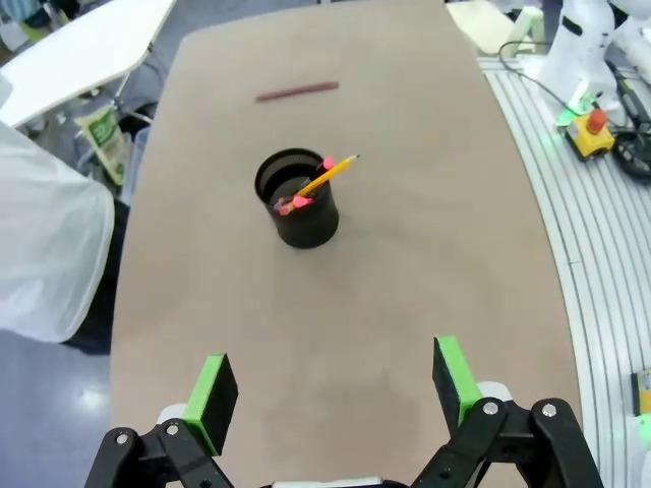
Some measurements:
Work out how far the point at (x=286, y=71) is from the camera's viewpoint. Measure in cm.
60.5 cm from the camera.
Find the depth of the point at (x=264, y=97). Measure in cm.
I'd estimate 58.1 cm.
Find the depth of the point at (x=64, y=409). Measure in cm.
It's about 133.8 cm away.
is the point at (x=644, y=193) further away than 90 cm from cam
no
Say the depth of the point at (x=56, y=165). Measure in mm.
The point at (x=56, y=165) sits about 535 mm away.
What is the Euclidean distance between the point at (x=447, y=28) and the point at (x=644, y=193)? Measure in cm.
The distance is about 54.0 cm.
